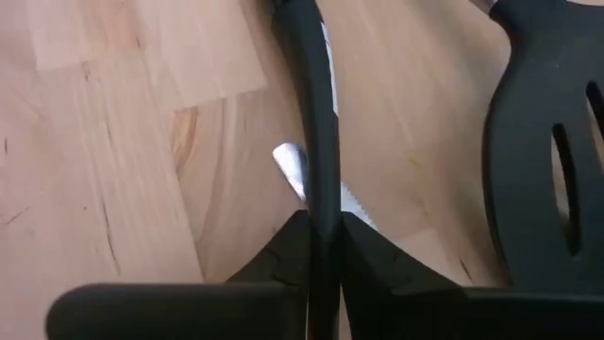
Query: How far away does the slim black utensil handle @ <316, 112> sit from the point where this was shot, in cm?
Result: about 10.7 cm
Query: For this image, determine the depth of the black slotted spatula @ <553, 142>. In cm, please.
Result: about 10.7 cm
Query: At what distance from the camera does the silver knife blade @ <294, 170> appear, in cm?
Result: about 12.0 cm
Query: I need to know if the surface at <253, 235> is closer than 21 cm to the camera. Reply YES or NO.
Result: YES
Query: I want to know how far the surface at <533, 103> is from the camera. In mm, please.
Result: about 102 mm
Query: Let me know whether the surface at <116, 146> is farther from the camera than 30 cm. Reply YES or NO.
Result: NO
